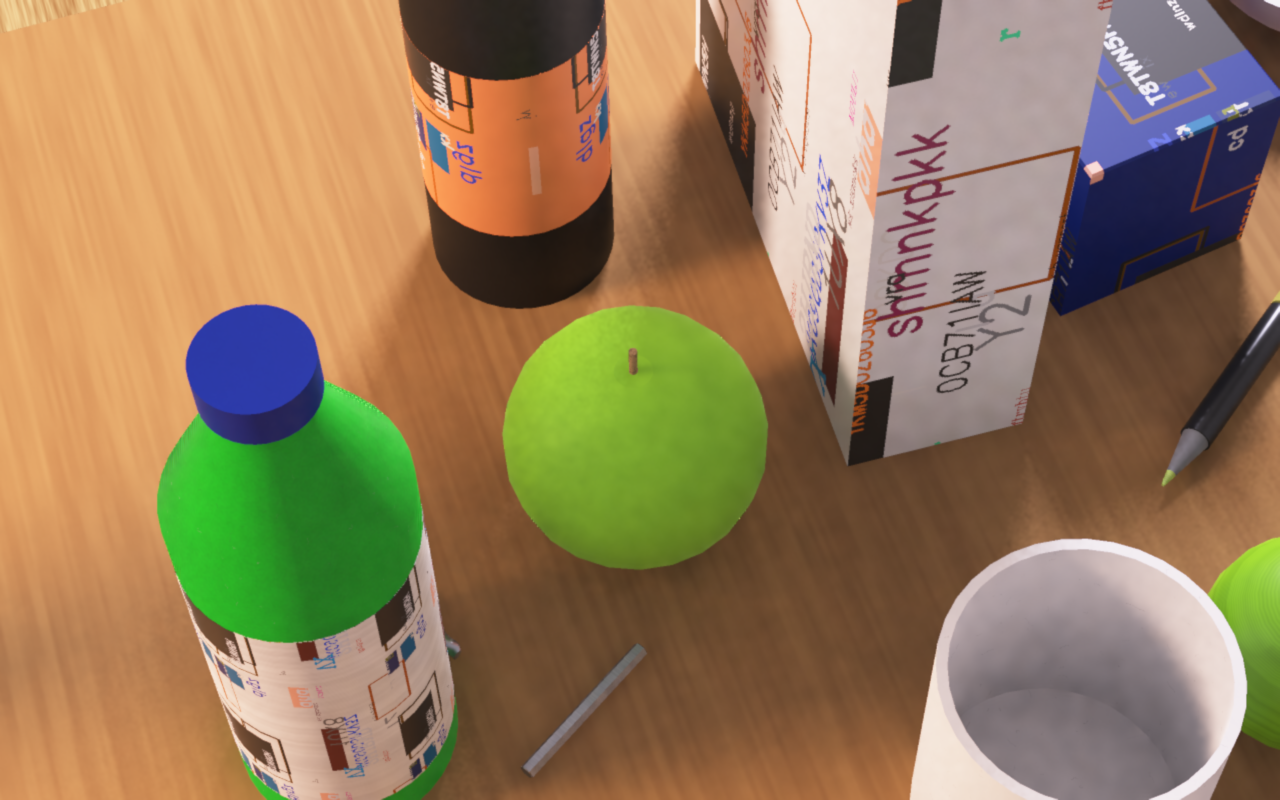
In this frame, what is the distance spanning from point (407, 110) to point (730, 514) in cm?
21.4

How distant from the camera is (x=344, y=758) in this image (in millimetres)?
679

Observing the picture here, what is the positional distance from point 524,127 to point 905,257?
123 mm

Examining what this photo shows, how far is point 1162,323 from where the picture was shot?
808 millimetres

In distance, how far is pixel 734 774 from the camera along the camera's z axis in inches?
28.59

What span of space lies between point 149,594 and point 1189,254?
1.142 feet

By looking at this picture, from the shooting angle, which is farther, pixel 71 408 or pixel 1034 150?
pixel 71 408

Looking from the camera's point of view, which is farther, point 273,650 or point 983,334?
point 983,334

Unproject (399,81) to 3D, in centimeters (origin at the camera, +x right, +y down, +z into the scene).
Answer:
(-8.3, -11.0, 86.6)

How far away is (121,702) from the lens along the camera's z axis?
741 millimetres

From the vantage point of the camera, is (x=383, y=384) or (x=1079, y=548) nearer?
(x=1079, y=548)

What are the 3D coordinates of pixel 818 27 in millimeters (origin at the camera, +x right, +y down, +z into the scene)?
(48, -101, 681)

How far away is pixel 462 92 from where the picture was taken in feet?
2.38

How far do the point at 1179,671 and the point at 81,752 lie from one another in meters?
0.32

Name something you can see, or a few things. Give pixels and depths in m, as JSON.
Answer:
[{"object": "bottle", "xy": [307, 569], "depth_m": 0.599}]

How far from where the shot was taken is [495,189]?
76.1cm

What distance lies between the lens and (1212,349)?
80.2 cm

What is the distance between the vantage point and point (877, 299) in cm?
70.5
